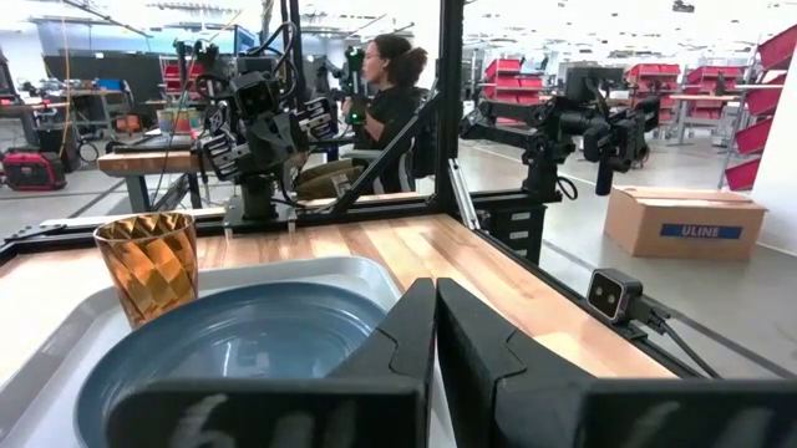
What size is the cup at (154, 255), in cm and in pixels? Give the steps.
Real size ~ 10.9 cm
Edge pixels: (138, 216), (176, 307)
Apparent size = sqrt((176 - 138)**2 + (307 - 216)**2) = 99 px
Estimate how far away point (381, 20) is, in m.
4.695
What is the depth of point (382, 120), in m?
2.129
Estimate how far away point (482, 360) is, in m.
0.065
